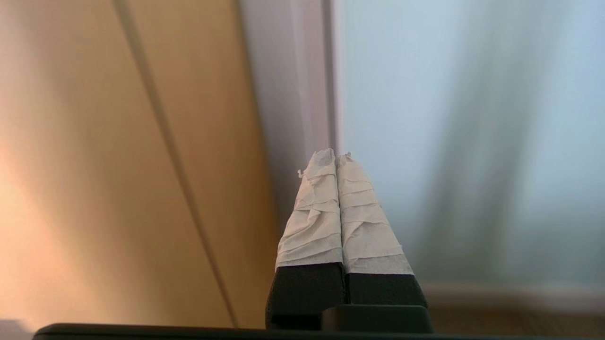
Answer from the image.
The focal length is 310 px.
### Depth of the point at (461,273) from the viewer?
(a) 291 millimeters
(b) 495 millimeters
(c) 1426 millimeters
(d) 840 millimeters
d

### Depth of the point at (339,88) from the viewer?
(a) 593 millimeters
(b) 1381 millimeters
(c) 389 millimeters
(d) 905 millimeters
a

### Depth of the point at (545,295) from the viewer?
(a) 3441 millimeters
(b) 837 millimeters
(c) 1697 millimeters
b

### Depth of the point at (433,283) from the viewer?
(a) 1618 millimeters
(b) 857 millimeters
b

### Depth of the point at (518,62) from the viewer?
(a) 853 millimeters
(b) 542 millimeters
b

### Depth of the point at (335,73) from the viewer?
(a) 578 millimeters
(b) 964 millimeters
a

